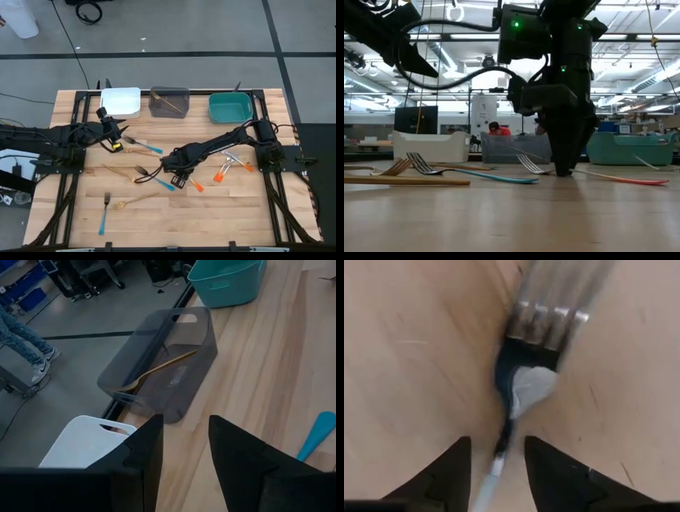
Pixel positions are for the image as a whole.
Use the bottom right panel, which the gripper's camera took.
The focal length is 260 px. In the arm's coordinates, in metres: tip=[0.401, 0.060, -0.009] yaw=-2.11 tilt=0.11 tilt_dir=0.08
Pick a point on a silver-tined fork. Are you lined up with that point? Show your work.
Silver-tined fork: at (549, 315)
Spot straight below the gripper: (503, 445)
Offset right in the picture ≈ 0.014 m
Offset up in the picture ≈ 0.052 m
Picture right, in the arm's axes = (cos(yaw), sin(yaw)) = (cos(-2.11), sin(-2.11)) = (-0.513, -0.858)
Picture up, in the arm's axes = (-sin(yaw), cos(yaw)) = (0.858, -0.513)
Move = offset right × picture right + offset up × picture up = 0.014 × (-0.513, -0.858) + 0.052 × (0.858, -0.513) = (0.037, -0.039) m
Goal = tip + move = (0.401, 0.060) + (0.037, -0.039) = (0.438, 0.021) m
Distance to move = √(0.037² + (-0.039)²) = 0.054 m
Lined up (within 0.02 m)? 0.054 ≥ 0.02, so no
